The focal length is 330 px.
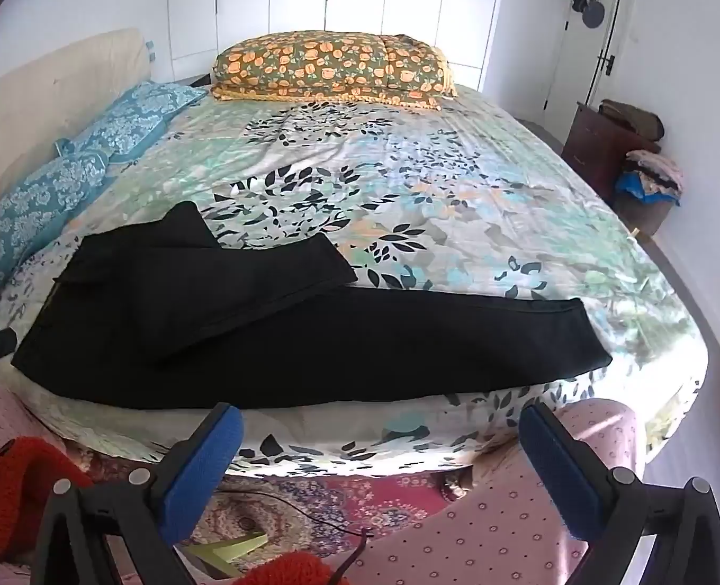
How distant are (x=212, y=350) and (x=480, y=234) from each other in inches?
18.87

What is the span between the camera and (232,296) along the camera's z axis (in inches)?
16.46

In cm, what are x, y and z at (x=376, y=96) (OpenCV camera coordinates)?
(5.3, -74.8, 108.4)

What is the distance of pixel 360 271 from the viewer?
480mm

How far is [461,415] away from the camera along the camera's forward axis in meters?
0.333

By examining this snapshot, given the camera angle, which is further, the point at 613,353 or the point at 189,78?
the point at 189,78

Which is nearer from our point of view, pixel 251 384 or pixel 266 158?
pixel 251 384

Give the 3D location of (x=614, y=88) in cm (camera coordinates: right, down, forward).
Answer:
(191.2, -163.0, 155.3)

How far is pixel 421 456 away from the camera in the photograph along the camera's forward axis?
36.7 centimetres

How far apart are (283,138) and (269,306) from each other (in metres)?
0.648

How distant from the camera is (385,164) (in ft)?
2.391

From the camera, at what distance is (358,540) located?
1.840ft

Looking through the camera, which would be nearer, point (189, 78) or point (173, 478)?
point (173, 478)

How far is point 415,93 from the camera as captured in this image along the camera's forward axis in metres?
1.063

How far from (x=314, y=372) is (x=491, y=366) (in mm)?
209

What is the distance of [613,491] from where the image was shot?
0.051m

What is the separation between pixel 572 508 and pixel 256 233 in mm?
576

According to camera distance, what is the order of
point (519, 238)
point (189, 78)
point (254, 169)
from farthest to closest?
point (189, 78), point (254, 169), point (519, 238)

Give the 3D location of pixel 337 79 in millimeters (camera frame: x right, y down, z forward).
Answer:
(-95, -798, 1034)

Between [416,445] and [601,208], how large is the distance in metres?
0.781

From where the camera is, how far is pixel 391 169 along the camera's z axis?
2.341 ft

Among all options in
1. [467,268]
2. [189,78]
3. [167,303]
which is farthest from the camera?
[189,78]

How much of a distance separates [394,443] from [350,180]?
1.766 feet
